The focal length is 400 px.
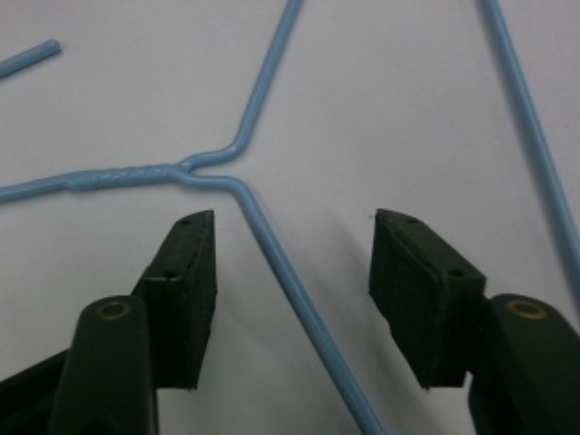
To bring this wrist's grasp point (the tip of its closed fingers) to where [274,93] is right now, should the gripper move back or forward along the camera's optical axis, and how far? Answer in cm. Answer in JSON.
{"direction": "forward", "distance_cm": 2.2}

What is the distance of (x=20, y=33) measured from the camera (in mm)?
135

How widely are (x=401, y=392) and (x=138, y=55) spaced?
0.137 m

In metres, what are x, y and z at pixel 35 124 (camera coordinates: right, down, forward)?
(-0.084, -0.031, 0.124)

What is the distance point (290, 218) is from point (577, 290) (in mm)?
86

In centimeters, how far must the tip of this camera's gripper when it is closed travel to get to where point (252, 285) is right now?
1.8

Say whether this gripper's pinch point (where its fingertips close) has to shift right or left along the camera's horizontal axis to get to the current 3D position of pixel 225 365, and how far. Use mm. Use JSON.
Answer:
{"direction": "left", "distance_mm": 18}

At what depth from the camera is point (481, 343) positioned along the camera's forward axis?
6.7cm

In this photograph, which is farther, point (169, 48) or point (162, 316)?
point (169, 48)

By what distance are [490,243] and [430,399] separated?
49 millimetres

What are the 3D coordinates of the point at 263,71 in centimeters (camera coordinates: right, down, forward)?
(-0.9, -5.1, 13.7)

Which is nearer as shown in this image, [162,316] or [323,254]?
[162,316]

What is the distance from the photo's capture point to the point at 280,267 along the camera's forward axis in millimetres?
115

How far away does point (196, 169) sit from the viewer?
124 millimetres

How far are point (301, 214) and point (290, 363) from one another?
0.141ft

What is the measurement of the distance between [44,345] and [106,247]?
31mm

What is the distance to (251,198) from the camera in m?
0.121

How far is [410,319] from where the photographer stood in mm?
76

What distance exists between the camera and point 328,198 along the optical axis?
0.124m

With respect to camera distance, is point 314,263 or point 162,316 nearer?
point 162,316

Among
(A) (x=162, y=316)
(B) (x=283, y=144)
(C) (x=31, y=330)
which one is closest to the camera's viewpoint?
(A) (x=162, y=316)

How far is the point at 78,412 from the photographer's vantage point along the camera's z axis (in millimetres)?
44

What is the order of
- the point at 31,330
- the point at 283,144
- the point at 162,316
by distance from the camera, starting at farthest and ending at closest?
1. the point at 283,144
2. the point at 31,330
3. the point at 162,316

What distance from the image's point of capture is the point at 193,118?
12.9 centimetres

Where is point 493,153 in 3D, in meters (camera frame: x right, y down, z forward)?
(0.067, -0.021, 0.134)

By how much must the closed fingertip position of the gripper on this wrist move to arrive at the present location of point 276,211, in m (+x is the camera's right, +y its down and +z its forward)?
(-0.005, -0.008, 0.009)
